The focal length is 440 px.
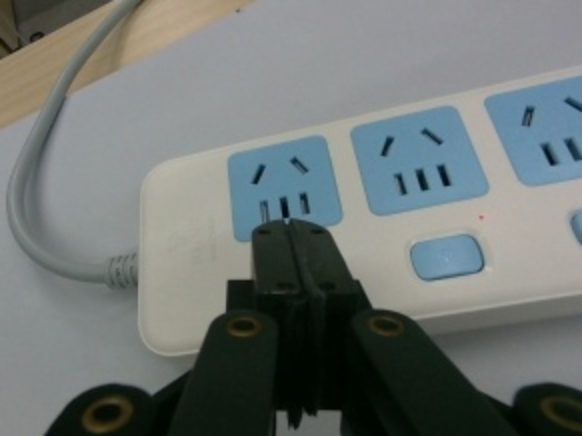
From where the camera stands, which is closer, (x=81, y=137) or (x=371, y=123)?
(x=371, y=123)

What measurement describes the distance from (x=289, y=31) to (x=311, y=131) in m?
0.09

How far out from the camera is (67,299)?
0.554ft

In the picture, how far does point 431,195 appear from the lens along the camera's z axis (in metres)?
0.13

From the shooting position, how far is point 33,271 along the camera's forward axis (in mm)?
177

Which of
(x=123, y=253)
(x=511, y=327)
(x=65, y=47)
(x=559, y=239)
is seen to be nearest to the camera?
(x=559, y=239)

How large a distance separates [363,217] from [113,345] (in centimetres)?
10.3

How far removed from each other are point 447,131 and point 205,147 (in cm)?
10.2

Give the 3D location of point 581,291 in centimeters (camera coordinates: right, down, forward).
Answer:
(7.2, 1.8, 11.4)

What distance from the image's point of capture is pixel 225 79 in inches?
8.25

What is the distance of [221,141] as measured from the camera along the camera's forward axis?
19.3 centimetres

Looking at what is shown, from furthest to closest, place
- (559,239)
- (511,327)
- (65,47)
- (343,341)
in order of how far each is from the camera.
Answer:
(65,47)
(511,327)
(559,239)
(343,341)

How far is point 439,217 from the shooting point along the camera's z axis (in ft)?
0.42

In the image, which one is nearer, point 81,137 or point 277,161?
point 277,161

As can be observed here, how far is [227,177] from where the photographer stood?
147 mm

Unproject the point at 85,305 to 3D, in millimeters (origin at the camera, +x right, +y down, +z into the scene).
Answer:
(-83, 35, 166)

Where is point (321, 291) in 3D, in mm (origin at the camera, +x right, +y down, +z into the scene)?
(5, 13, 79)

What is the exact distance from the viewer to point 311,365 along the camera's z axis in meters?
0.08

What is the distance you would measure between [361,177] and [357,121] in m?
0.02

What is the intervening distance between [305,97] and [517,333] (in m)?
0.12

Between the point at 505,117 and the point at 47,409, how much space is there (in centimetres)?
18.5

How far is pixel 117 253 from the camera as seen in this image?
17.5 centimetres

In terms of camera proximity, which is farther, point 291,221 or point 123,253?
point 123,253
